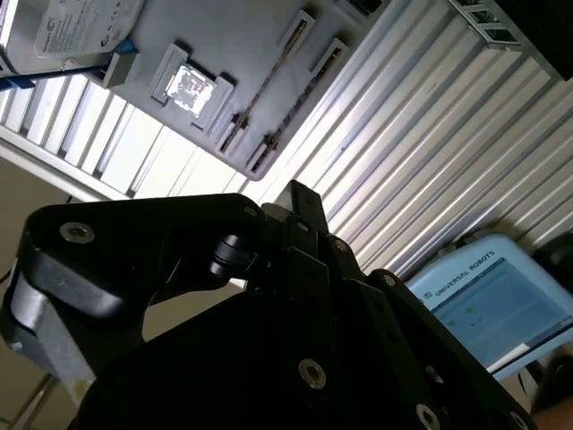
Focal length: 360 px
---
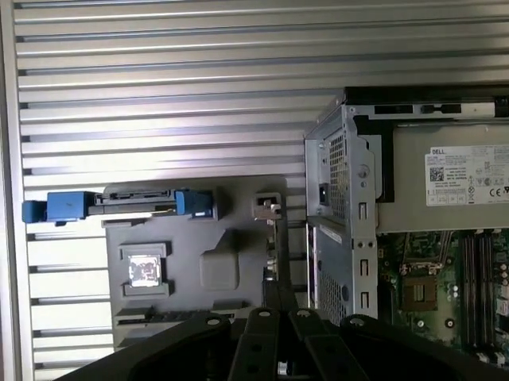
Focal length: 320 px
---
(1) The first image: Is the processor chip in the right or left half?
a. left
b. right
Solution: a
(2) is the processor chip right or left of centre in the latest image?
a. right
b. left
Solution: b
